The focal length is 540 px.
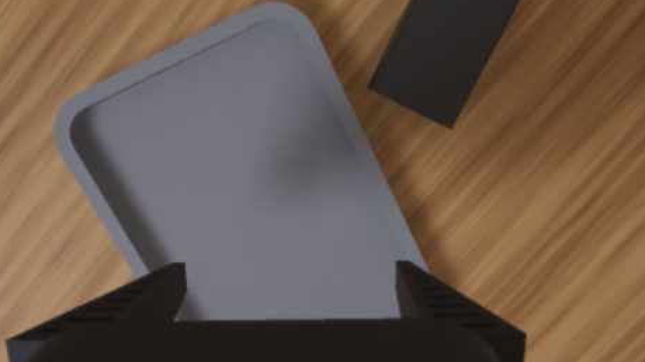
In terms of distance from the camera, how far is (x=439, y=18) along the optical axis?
0.179 meters

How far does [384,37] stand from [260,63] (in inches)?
1.82

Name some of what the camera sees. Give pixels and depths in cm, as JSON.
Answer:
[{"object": "block", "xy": [446, 35], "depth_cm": 18.1}, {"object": "tray", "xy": [242, 174], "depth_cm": 20.4}]

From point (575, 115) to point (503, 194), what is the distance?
0.133ft

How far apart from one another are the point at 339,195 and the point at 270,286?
0.151 ft

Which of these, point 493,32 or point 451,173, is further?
point 451,173

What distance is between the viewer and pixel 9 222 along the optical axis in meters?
0.211

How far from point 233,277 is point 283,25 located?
0.322 ft

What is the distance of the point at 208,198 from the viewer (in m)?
0.206

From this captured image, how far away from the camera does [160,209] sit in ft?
0.679

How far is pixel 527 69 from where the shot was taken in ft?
0.654

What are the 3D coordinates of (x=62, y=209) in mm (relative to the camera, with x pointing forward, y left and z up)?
(210, 99, -11)

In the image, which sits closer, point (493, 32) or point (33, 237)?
point (493, 32)

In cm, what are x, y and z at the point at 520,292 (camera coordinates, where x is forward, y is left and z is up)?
(22.0, -8.2, -4.6)

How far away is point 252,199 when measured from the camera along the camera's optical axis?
0.677 feet

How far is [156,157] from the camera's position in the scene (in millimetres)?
203

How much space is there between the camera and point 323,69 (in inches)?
7.42
